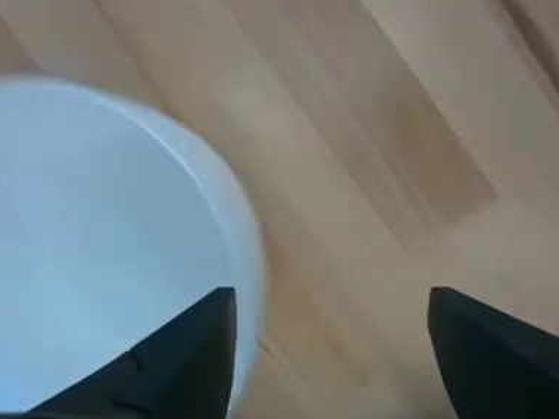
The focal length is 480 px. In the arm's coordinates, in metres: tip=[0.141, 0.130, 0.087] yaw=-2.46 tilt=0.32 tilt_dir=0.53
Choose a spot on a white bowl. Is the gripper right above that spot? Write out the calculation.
White bowl: at (5, 196)
Where the gripper would land: (399, 203)
Offset right in the picture ≈ -0.155 m
Offset up in the picture ≈ 0.003 m
Picture right, in the arm's axes = (cos(yaw), sin(yaw)) = (cos(-2.46), sin(-2.46)) = (-0.777, -0.630)
Picture up, in the arm's axes = (-sin(yaw), cos(yaw)) = (0.630, -0.777)
Move = offset right * picture right + offset up * picture up = -0.155 * (-0.777, -0.630) + 0.003 * (0.630, -0.777) = (0.122, 0.095) m
Target = tip + move = (0.141, 0.130) + (0.122, 0.095) = (0.263, 0.225) m
Distance to move = sqrt(0.122^2 + 0.095^2) = 0.155 m
Lined up (within 0.02 m)? 0.155 >= 0.02, so no
